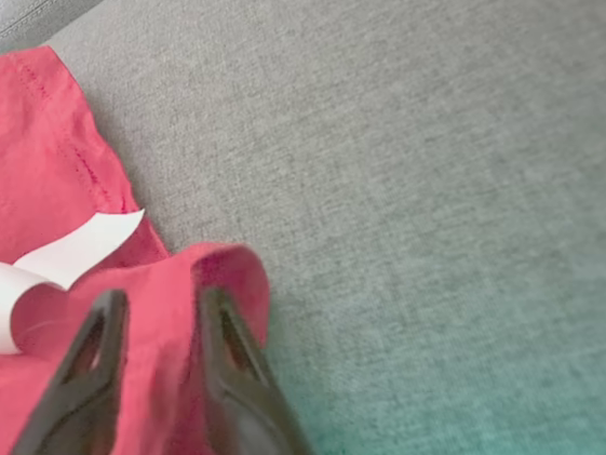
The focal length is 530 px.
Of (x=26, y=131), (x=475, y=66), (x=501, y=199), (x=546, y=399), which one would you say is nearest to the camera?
(x=546, y=399)

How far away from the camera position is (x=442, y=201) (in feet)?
0.409

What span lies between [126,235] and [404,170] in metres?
0.070

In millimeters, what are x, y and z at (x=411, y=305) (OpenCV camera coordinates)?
(21, 16, 114)

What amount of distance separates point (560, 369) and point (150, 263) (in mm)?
85

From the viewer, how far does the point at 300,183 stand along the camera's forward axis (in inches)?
5.52

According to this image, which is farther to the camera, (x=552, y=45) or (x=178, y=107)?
(x=178, y=107)

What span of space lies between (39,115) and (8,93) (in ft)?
0.064

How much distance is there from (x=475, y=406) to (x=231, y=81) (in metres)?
0.120

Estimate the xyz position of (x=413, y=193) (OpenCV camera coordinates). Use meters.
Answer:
(0.023, -0.007, 0.128)

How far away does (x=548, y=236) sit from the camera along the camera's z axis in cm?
11.4

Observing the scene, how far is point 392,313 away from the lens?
0.114m

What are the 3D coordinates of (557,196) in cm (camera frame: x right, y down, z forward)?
(4.7, -0.6, 11.7)

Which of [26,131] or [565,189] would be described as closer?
[565,189]

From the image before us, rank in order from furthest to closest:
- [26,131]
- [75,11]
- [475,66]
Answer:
[75,11]
[26,131]
[475,66]

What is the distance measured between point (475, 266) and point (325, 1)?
0.353ft

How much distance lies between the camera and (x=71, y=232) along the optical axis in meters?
0.147

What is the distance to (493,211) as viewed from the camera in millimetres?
120

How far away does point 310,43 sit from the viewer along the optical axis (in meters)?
0.171

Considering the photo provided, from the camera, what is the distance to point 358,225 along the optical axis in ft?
0.419

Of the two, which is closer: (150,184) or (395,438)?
(395,438)

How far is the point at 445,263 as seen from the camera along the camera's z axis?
0.382 feet

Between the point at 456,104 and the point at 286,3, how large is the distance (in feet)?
0.267
